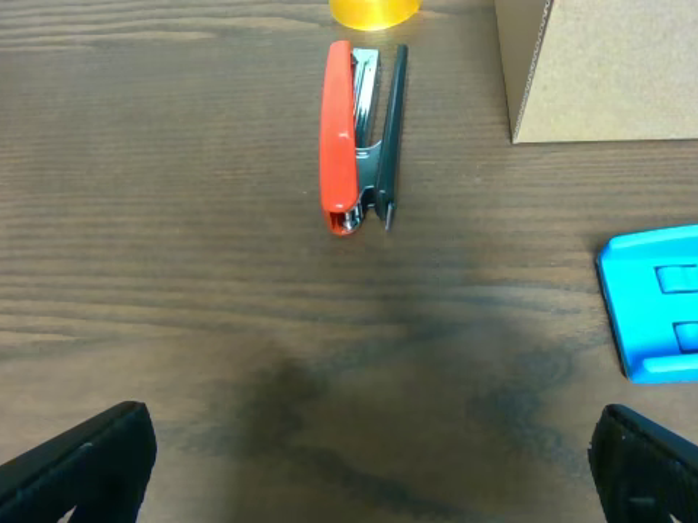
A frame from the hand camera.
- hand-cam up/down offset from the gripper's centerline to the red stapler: up 2 cm
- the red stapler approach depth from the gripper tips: 13 cm
